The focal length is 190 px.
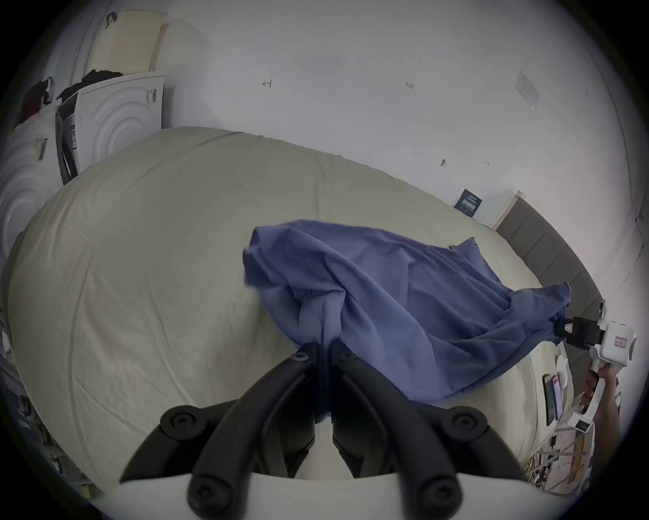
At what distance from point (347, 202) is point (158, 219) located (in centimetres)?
39.1

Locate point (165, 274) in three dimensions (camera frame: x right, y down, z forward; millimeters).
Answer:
(-196, 16, 183)

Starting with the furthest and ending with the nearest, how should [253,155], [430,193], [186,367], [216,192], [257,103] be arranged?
[430,193] → [257,103] → [253,155] → [216,192] → [186,367]

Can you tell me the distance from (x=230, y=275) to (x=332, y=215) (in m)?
0.230

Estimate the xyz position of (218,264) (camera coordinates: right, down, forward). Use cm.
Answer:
(-13.5, 0.5, 21.9)

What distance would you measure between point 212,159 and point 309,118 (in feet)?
1.860

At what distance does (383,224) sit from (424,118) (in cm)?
74.5

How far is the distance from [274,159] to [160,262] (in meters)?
0.458

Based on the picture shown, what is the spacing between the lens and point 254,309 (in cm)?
19.7

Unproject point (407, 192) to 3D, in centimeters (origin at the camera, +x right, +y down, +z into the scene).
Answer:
(33.4, -27.5, 70.2)

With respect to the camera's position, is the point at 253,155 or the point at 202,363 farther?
the point at 253,155

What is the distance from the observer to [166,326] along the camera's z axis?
0.147 metres

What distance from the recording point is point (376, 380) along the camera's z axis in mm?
66

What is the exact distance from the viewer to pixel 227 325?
0.175 meters

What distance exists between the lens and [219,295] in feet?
0.635

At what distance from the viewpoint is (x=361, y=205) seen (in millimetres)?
451

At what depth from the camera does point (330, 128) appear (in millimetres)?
775

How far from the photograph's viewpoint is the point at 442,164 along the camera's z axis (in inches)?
32.32

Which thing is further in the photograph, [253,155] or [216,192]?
[253,155]

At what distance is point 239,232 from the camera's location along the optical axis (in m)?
0.267

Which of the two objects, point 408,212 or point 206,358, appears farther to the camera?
point 408,212

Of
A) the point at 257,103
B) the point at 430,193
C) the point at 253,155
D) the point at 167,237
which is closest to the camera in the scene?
the point at 167,237

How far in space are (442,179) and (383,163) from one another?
1.169ft
